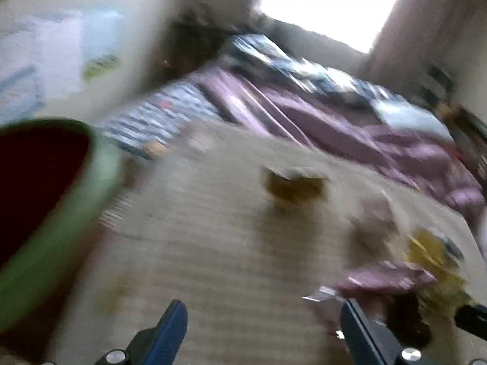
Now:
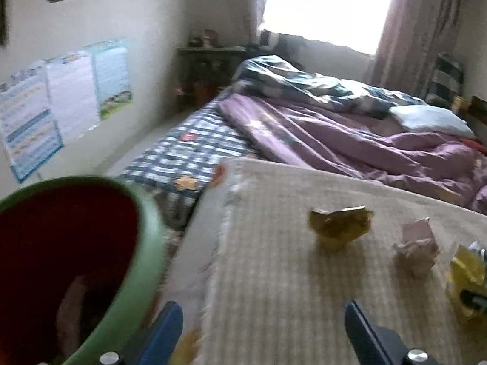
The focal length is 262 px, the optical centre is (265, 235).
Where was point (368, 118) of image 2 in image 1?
[348, 109]
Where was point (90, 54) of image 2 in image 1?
[83, 15]
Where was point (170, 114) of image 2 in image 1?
[154, 85]
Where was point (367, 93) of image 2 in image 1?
[351, 86]
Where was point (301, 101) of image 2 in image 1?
[285, 84]
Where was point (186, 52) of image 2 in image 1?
[179, 25]
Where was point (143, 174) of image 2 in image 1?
[114, 136]
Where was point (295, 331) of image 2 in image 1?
[238, 285]
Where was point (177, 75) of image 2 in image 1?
[166, 46]
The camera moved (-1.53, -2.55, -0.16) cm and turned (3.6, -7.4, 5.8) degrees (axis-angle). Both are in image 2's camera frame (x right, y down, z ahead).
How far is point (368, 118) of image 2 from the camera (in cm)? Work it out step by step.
Same point in image 1: (348, 109)
Lens distortion: too large to triangulate
Depth ≈ 138.0 cm
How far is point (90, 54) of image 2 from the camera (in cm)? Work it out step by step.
Same point in image 1: (83, 15)
Lens distortion: too large to triangulate
Depth ≈ 107.4 cm
